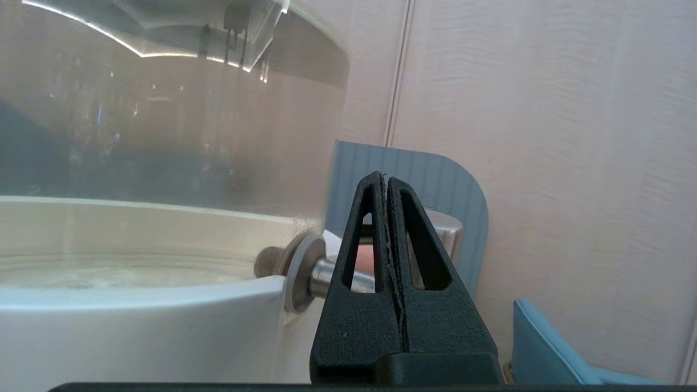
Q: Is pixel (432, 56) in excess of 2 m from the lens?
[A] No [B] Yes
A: A
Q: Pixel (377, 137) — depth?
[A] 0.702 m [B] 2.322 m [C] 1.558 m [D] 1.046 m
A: D
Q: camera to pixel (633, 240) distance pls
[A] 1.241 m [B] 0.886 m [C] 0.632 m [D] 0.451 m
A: B
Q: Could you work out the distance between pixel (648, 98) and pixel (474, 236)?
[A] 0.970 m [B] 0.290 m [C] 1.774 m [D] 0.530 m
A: D
